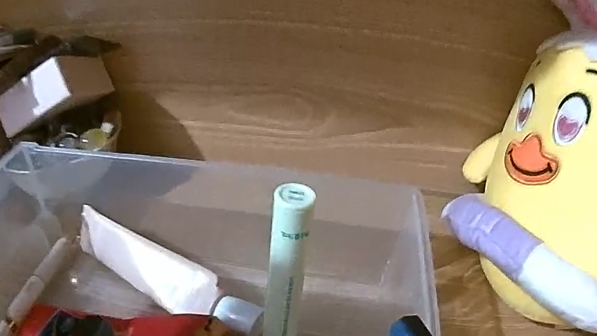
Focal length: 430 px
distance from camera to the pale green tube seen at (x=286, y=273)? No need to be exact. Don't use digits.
seven inches
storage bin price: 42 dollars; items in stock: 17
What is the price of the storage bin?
The storage bin costs 42 dollars.
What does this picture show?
It shows a clear plastic bin holding tubes and other small items, with a yellow plush toy beside it on a wooden surface.
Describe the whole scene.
A clear plastic bin in front of a wood-grain panel holds a white tube, an upright pale green tube and something red. A yellow plush toy with an orange beak and hearts in its eyes sits to the right. On the left, behind the bin, there is a small holder with assorted items and a pale box.
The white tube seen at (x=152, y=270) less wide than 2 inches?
yep
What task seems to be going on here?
Picking or placing items in a bin
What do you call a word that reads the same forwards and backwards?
A palindrome
